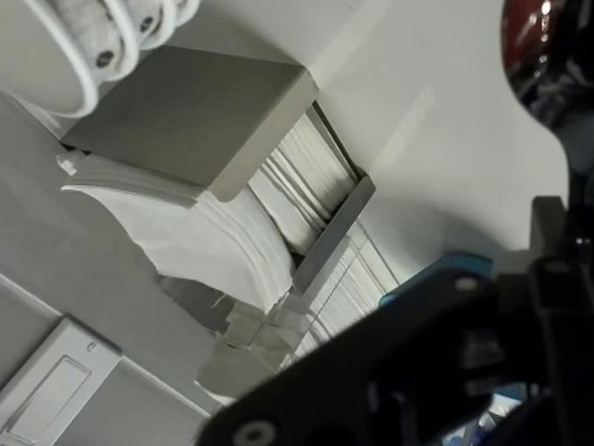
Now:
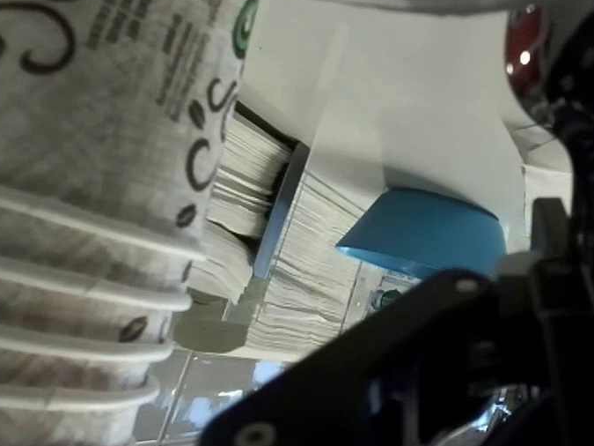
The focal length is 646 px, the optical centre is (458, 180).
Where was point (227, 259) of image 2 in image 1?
[270, 254]
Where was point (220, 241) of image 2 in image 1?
[268, 231]
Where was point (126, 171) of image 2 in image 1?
out of view
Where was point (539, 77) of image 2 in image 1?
moved
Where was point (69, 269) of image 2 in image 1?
out of view
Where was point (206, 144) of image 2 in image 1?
out of view
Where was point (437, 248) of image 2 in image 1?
hidden
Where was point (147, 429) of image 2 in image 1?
out of view
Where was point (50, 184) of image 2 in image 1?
out of view
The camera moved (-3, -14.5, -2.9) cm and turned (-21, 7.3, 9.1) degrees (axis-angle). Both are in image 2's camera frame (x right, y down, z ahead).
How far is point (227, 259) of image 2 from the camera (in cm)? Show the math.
Same point in image 1: (270, 254)
Lens distortion: small
Without the rotation = (270, 254) rotated by (21, -7.3, -9.1) degrees = (168, 50)
Shift in y = 50 - 259 = -209 px
Pixels from centre = 50 - 180 = -130 px
Depth = (focal length × move down - pixels from centre × move ahead) / shift = (646 × (-14.5) - (-130) × (-2.9)) / (-209) = (-9367 - 377) / (-209) = -9744 / (-209) = 46.6 cm
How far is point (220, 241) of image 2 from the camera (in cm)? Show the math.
Same point in image 1: (268, 231)
Lens distortion: small
Without the rotation = (268, 231) rotated by (21, -7.3, -9.1) degrees = (158, 26)
Shift in y = 26 - 241 = -215 px
Pixels from centre = 26 - 180 = -154 px
Depth = (focal length × move down - pixels from centre × move ahead) / shift = (646 × (-14.5) - (-154) × (-2.9)) / (-215) = (-9367 - 446.6) / (-215) = -9813.6 / (-215) = 45.6 cm
